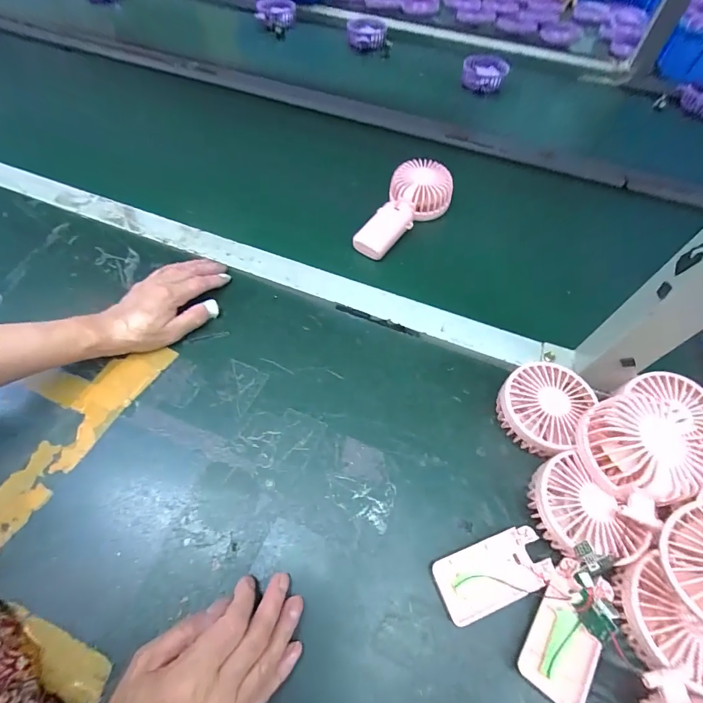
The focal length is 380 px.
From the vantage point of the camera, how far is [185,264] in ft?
1.483

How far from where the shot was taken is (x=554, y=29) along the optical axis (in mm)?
894

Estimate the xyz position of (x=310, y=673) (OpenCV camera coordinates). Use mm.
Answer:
(-30, 235, 274)

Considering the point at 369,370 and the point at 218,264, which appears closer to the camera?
the point at 369,370

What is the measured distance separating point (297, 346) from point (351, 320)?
2.81 inches

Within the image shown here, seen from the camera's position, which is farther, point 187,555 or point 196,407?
point 196,407

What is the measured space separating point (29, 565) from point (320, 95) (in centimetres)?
81.2

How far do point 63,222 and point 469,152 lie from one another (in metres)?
0.637

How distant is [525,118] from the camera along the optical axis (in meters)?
0.880

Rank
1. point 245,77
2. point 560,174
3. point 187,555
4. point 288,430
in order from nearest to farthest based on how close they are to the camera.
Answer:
point 187,555 → point 288,430 → point 560,174 → point 245,77

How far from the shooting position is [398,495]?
0.343 m

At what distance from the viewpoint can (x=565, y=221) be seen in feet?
2.045

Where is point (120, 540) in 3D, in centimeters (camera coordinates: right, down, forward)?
(-19.4, 15.9, 31.6)

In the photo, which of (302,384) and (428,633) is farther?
(302,384)

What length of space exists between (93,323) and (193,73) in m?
0.679

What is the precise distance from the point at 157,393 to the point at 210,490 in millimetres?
119

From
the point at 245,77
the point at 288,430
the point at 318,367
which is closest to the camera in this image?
the point at 288,430

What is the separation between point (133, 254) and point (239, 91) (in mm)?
485

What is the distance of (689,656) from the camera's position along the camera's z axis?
9.95 inches

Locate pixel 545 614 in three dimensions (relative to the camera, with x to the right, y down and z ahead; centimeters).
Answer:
(15.1, 20.4, 29.2)

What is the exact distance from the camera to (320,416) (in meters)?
0.381

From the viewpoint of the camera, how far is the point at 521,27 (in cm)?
90.6

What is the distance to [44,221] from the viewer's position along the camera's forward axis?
1.719 ft
